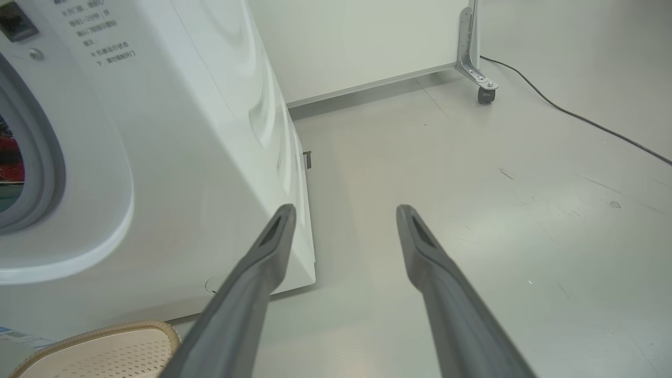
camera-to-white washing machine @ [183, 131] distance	19.7cm
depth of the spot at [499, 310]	36.3cm
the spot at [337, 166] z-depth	65.2cm
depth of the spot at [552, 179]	50.0cm
